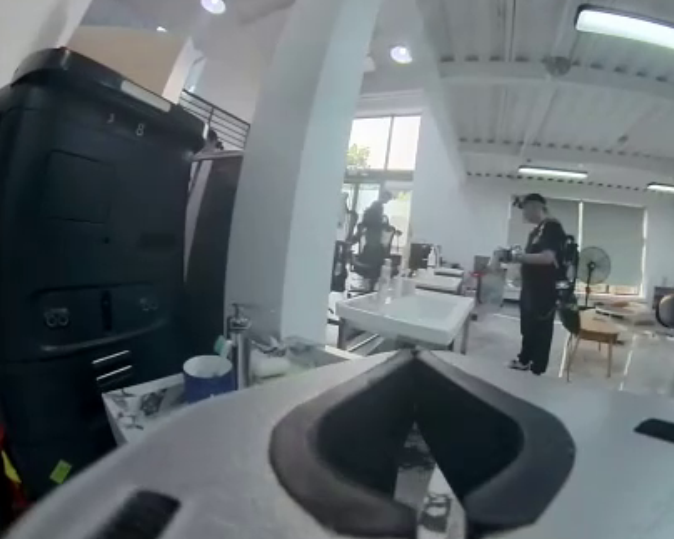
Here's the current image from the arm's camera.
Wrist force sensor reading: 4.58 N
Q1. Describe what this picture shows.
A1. A gripper's view of a bright indoor space with white sinks, a tall black case on the left, a white pillar, and people in dark clothes in the background.

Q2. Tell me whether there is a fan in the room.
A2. Yes, there is.

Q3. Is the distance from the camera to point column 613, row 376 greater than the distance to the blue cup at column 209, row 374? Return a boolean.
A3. True

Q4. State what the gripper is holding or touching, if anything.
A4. The gripper doesn't appear to be holding anything.

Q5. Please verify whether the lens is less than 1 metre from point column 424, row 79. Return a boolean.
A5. False

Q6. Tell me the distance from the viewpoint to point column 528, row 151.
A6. 2.95 metres.

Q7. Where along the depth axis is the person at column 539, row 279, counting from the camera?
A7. 1.54 metres.

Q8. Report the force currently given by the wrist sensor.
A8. The wrist force sensor reads 4.58 N.

